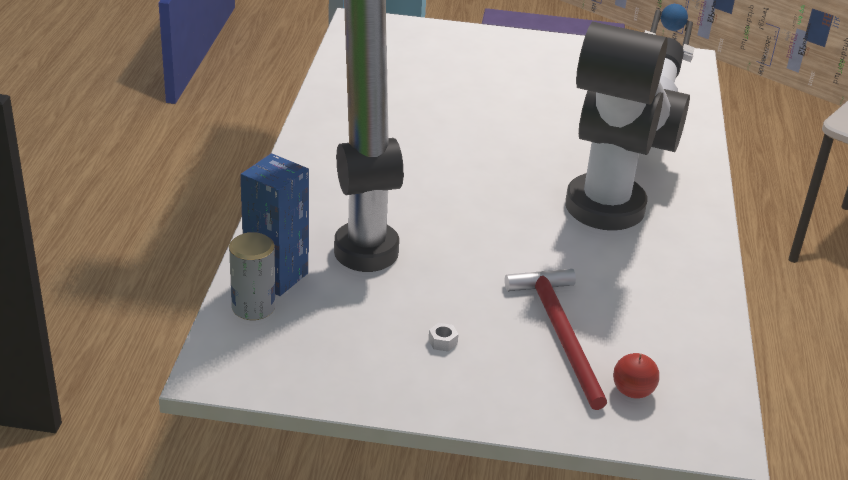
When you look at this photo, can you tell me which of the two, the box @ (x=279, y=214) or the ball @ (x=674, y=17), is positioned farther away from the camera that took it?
The ball
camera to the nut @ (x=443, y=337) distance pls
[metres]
1.8m
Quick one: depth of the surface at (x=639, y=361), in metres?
1.7m
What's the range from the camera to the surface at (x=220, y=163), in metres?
3.9m
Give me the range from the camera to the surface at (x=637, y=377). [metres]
1.7m
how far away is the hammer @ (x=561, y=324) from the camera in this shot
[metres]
1.8m
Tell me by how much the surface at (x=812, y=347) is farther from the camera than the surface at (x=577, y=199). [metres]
1.2m
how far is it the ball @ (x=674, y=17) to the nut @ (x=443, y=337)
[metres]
0.9m
